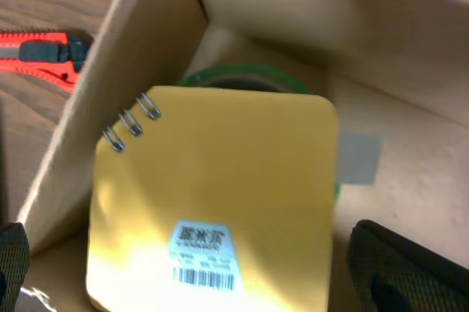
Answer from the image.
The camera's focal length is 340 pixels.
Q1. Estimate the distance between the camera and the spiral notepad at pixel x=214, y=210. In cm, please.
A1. 10.9 centimeters.

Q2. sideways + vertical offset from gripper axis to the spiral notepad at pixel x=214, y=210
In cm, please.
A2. Right: 0.9 centimeters; up: 0.1 centimeters.

